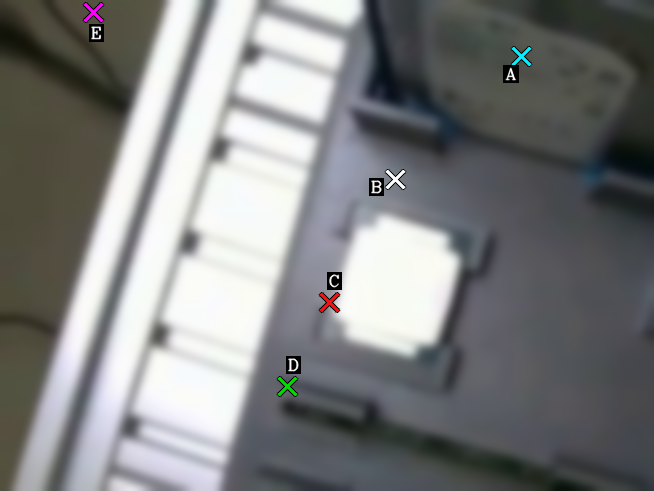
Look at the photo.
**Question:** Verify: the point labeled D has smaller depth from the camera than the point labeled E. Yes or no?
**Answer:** yes

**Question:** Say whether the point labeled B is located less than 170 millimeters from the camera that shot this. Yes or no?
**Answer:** no

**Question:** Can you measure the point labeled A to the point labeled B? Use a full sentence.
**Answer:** The point labeled A and the point labeled B are 108 millimeters apart.

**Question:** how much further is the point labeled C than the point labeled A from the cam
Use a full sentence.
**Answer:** The additional distance from the camera to the point labeled C, beyond the point labeled A, is 99 millimeters.

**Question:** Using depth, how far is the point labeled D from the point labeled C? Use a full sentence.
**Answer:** Measured in 3D, the distance from the point labeled D to the point labeled C is 39 millimeters.

